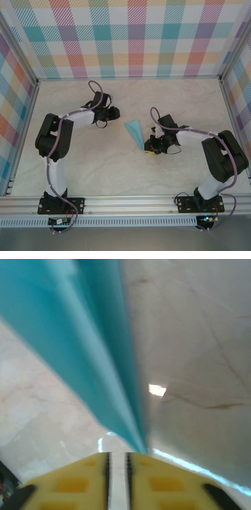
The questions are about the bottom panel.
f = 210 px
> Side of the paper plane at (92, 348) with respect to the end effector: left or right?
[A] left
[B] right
A
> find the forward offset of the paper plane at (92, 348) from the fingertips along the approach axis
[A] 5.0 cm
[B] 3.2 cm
B
